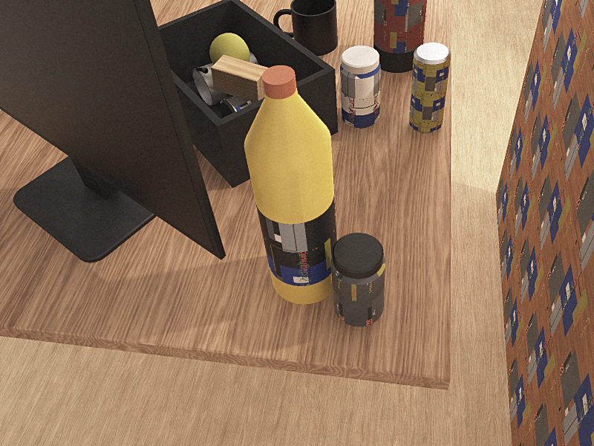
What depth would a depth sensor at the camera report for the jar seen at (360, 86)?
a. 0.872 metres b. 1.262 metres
a. 0.872 metres
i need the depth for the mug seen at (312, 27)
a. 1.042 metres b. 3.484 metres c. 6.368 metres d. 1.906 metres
a. 1.042 metres
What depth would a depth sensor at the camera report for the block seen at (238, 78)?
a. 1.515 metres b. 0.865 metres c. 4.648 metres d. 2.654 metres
b. 0.865 metres
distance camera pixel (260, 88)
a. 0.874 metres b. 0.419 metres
a. 0.874 metres
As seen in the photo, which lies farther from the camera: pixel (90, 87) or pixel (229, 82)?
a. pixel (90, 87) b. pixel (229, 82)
b. pixel (229, 82)
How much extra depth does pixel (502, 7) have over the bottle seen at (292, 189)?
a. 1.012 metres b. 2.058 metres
b. 2.058 metres
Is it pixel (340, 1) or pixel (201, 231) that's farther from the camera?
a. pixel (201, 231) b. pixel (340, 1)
b. pixel (340, 1)
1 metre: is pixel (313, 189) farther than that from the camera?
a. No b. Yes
a. No
